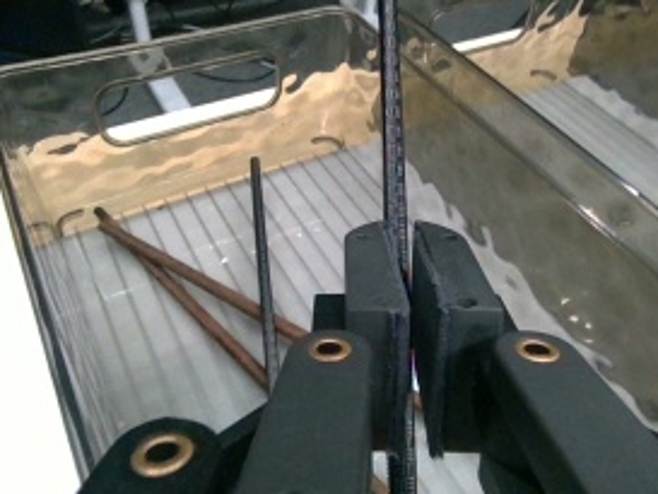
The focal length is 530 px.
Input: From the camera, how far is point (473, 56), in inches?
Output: around 12.6 inches
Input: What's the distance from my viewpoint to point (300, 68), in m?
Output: around 0.255 meters
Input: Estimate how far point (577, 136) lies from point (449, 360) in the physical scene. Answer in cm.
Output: around 28.6 centimeters
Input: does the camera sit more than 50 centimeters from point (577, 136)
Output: no
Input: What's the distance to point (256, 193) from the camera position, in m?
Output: around 0.249 meters
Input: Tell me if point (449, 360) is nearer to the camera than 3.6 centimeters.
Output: no
